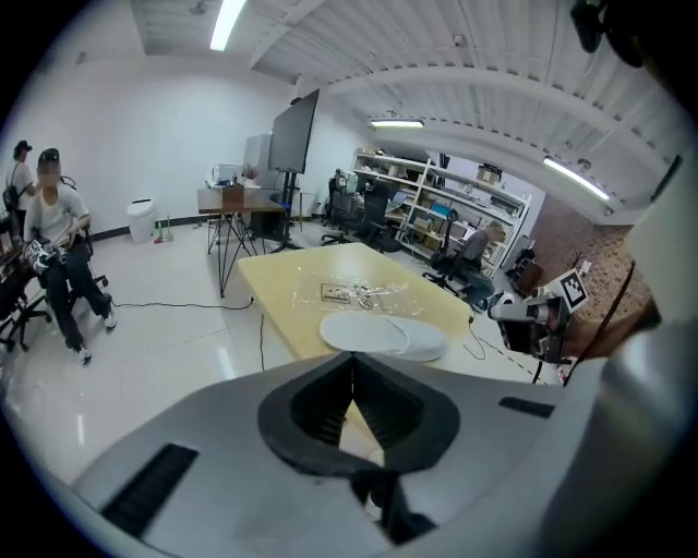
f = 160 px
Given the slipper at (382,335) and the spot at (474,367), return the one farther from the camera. the spot at (474,367)
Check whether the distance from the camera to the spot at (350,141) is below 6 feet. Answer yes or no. no
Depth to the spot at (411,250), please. 11.8 feet
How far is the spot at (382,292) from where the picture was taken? 1.6 feet
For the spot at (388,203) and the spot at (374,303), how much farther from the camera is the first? 8.3 feet
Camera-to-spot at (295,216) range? 10.9 feet
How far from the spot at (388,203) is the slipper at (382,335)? 10.2 feet
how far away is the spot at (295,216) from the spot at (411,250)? 8.8 feet
